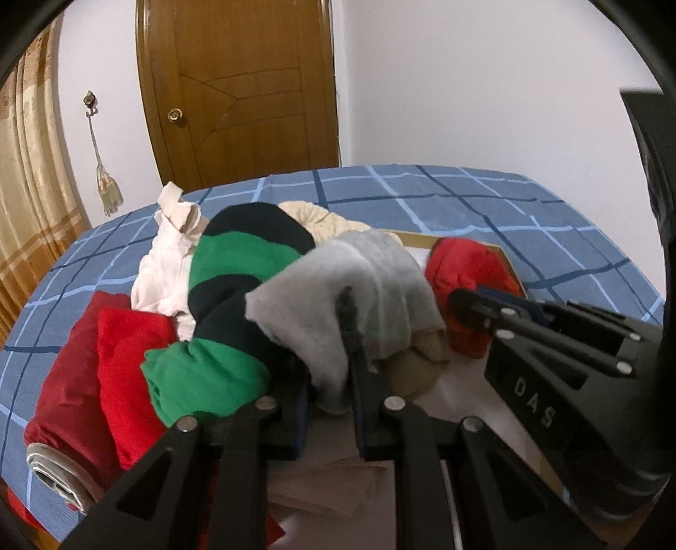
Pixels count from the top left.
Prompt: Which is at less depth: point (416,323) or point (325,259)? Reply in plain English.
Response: Point (325,259), it seems.

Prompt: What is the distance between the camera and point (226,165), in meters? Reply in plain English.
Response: Roughly 1.010 metres from the viewpoint.

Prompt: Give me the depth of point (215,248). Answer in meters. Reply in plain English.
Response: Around 0.123 metres.

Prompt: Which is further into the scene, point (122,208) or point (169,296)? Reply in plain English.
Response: Point (122,208) lies farther out.

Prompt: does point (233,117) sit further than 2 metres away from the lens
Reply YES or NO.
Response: NO

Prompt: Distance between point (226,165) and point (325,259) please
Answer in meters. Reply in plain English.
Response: Just about 1.156 metres.

